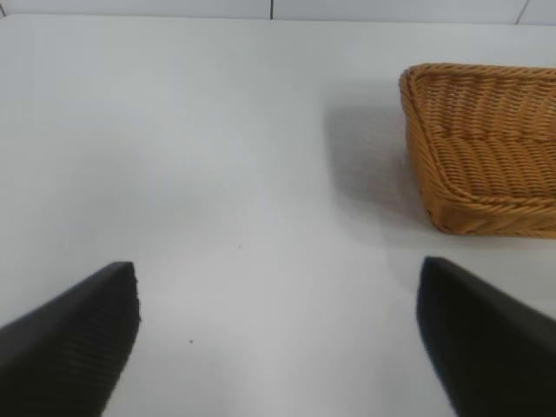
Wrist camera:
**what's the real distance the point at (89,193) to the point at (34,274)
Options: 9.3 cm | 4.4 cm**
9.3 cm

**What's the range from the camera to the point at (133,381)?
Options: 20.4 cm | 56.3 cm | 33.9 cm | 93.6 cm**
33.9 cm

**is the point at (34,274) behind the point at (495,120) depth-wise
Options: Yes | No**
No

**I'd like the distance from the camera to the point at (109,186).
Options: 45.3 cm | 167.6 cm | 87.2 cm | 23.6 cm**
45.3 cm

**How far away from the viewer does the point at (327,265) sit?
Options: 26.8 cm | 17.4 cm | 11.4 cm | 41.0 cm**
41.0 cm

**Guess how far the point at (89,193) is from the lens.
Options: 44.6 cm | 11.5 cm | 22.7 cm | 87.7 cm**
44.6 cm

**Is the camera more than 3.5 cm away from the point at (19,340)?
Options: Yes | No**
Yes

